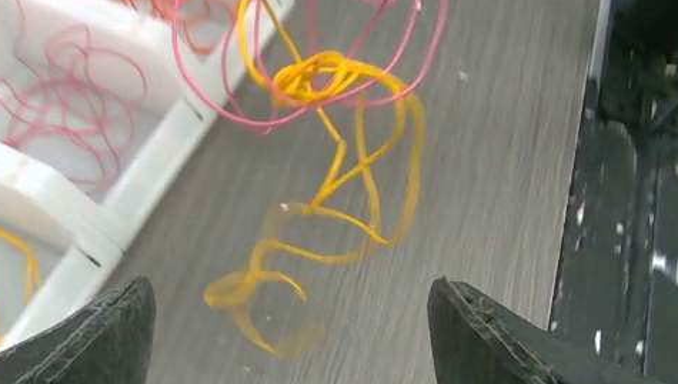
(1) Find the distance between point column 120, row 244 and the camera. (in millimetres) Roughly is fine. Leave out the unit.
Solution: 369
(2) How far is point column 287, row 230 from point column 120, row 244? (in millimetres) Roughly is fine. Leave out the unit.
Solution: 110
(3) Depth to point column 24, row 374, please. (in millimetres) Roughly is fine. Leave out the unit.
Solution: 84
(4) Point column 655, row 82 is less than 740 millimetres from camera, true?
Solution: Yep
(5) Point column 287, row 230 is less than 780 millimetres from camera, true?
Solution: Yep
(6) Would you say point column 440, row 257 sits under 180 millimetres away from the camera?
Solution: Nope
